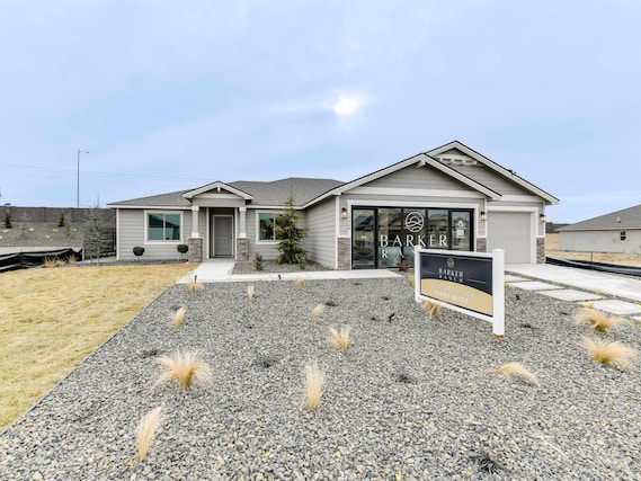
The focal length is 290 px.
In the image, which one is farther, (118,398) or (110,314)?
(110,314)

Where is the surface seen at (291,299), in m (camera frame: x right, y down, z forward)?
(-0.67, 1.31, 6.35)

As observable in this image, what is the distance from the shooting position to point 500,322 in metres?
4.29

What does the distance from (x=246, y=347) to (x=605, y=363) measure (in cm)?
426

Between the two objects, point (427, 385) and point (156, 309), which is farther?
point (156, 309)

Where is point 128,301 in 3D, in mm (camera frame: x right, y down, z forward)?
(-4346, 1381, 6264)

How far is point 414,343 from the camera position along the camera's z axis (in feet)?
13.3

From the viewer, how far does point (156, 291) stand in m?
7.28

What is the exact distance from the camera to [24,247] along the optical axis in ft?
60.3

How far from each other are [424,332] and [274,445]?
3.15 metres

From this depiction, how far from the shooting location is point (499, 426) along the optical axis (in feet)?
7.53

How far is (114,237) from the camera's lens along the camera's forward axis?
51.6 feet

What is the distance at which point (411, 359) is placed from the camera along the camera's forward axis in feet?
11.5

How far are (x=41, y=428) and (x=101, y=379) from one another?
0.79 metres

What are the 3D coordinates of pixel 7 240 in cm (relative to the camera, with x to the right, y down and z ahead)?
(-2188, 2, 1885)

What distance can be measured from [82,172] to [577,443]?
4288 cm

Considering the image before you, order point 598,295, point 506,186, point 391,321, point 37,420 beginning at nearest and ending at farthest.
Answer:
1. point 37,420
2. point 391,321
3. point 598,295
4. point 506,186

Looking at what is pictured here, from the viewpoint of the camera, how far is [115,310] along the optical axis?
559cm

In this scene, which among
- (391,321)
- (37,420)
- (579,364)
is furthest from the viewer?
(391,321)

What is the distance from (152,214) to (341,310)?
40.9 feet

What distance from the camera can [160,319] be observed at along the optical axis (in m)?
4.86

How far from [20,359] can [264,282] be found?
5206mm

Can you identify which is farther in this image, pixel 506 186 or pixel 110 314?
pixel 506 186
